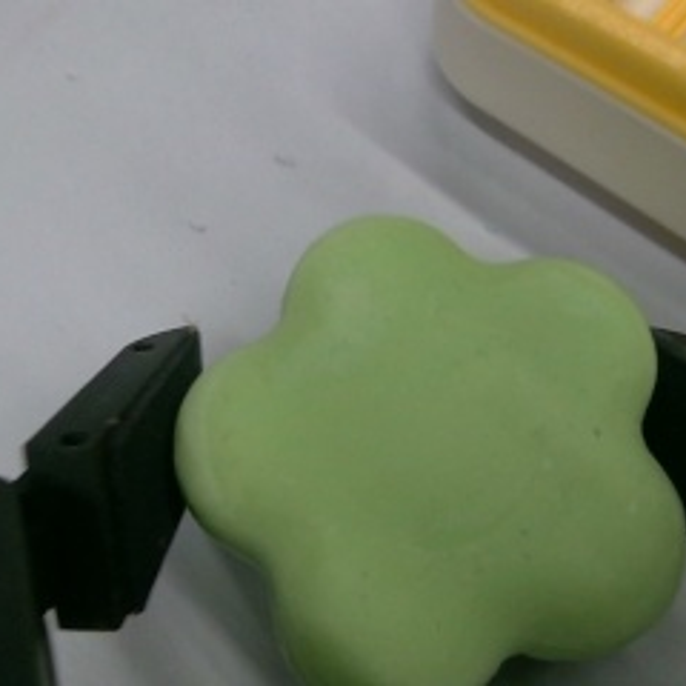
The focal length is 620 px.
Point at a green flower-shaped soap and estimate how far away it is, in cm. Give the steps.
Pixel: (415, 461)
Edges: (186, 494), (642, 412)
Size in pixels = sqrt((642 - 186)^2 + (494 - 412)^2) = 463 px
True size ≈ 4.9 cm
Distance = focal length * true size / size in pixels = 620 * 4.9 / 463 = 6.6 cm
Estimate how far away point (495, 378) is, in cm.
6.6
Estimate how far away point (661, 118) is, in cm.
9.4
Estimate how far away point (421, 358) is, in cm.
6.7
